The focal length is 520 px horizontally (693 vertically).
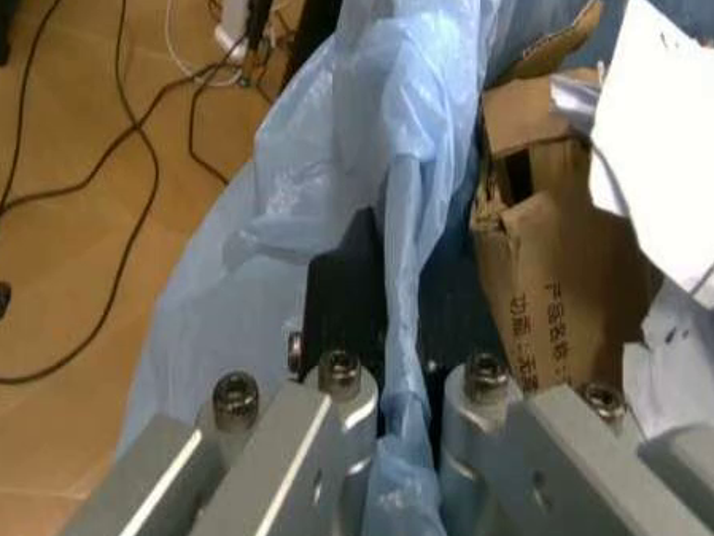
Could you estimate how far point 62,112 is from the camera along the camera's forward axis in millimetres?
1058

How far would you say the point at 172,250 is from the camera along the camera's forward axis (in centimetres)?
100.2

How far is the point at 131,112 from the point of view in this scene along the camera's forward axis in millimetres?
1118

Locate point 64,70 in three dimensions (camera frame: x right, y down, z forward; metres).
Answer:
(-0.650, -0.328, 1.106)

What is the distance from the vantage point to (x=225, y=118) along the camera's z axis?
119.9cm

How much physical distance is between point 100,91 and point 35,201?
258 millimetres

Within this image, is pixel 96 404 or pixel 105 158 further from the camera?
pixel 105 158

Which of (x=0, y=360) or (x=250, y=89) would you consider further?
(x=250, y=89)

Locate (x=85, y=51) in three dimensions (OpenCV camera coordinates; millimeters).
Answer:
(-627, -374, 1149)

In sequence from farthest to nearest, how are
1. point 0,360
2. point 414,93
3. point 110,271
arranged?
point 110,271 > point 0,360 > point 414,93

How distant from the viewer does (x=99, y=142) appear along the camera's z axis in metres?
1.06

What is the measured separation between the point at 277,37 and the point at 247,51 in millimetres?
196

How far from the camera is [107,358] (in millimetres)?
873

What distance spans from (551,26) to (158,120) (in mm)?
1112

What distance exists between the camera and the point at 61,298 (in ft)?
2.92

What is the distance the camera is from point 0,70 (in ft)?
3.45

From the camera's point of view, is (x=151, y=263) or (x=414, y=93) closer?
(x=414, y=93)

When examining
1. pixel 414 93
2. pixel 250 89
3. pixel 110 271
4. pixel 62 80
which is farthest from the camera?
pixel 250 89

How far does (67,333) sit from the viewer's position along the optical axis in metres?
0.87

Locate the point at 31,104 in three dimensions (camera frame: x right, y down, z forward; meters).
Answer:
(-0.682, -0.257, 1.041)

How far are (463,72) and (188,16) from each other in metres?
1.36

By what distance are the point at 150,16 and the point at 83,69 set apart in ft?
0.72

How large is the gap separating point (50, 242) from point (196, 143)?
0.34 meters
